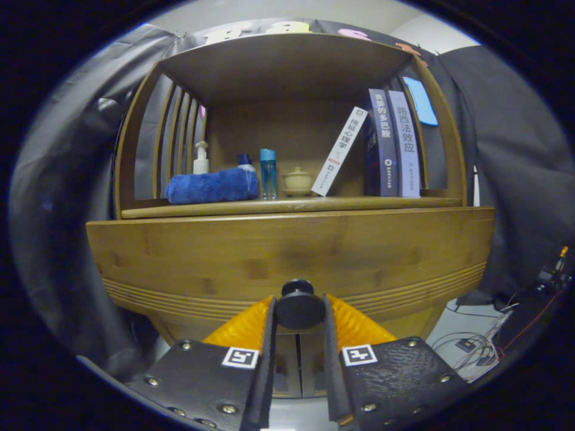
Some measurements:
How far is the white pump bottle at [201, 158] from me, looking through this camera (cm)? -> The white pump bottle at [201, 158] sits about 47.0 cm away.
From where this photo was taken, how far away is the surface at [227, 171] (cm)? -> 34.6 cm, roughly.
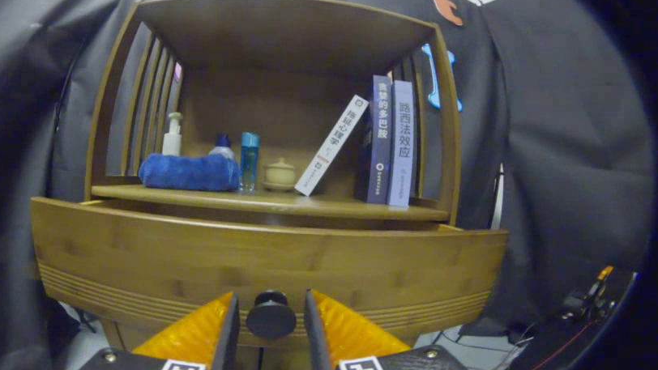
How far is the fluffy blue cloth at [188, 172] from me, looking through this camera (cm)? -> The fluffy blue cloth at [188, 172] sits about 37.7 cm away.
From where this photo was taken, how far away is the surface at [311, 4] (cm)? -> 35.3 cm, roughly.
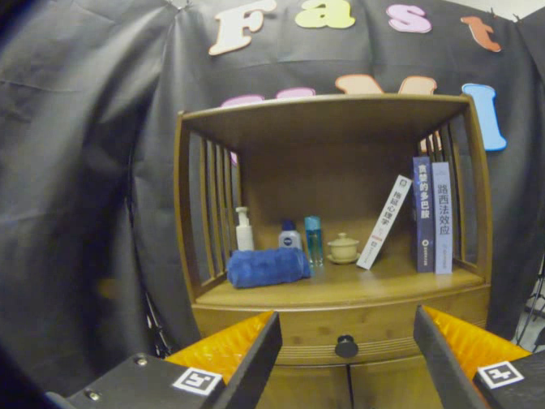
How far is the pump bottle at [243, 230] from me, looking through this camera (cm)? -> The pump bottle at [243, 230] sits about 69.5 cm away.
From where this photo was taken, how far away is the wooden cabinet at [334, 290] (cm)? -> 45.1 cm, roughly.
